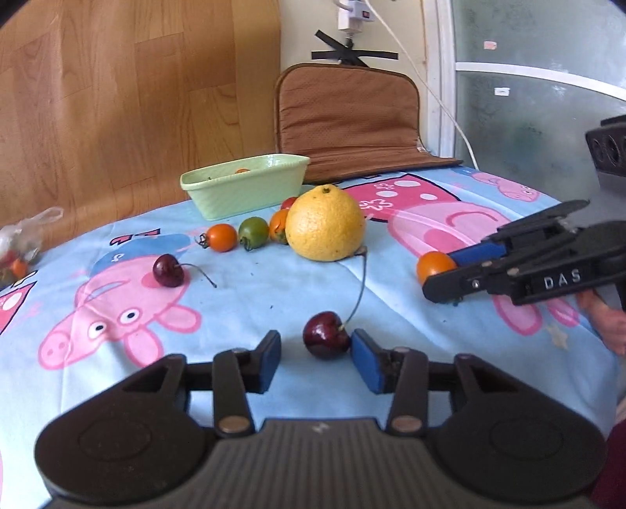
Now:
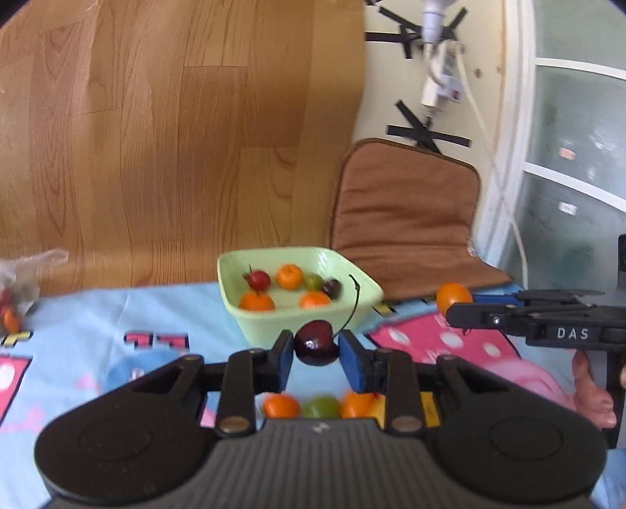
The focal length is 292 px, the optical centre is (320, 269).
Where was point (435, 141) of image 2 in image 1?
[360, 58]
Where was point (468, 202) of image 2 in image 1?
[409, 107]
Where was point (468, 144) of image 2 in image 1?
[396, 57]
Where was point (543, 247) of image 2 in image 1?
[490, 133]
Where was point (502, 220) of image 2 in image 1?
[446, 118]
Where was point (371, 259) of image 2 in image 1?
[319, 162]
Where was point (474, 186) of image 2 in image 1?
[411, 93]
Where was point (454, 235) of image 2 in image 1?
[401, 137]
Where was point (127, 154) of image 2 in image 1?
[101, 119]
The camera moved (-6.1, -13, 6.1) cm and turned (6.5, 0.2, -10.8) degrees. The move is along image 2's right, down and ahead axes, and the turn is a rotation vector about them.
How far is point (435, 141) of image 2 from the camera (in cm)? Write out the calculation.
In image 1: (360, 58)
Lens distortion: too large to triangulate
Estimated depth ≈ 51.7 cm
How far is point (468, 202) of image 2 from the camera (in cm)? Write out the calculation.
In image 1: (409, 107)
Lens distortion: too large to triangulate
Estimated depth ≈ 60.7 cm
